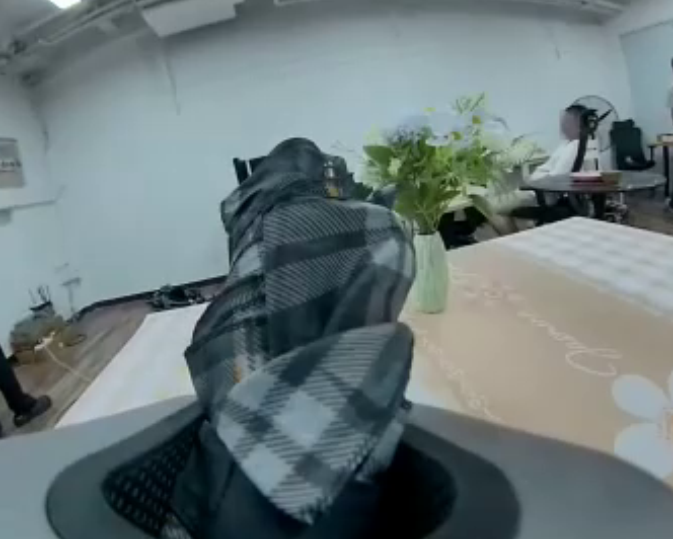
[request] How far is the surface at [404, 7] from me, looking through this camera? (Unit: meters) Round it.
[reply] approximately 2.1 m
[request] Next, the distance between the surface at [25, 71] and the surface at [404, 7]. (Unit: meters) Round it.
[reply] approximately 3.4 m
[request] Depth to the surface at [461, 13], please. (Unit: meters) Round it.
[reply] approximately 2.2 m
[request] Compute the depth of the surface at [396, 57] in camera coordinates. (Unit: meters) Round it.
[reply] approximately 2.2 m
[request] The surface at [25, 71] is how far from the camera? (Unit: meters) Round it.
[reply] approximately 1.5 m
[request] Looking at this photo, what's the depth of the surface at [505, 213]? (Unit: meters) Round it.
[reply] approximately 1.9 m
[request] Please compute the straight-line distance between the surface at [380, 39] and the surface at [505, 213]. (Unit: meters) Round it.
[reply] approximately 1.7 m
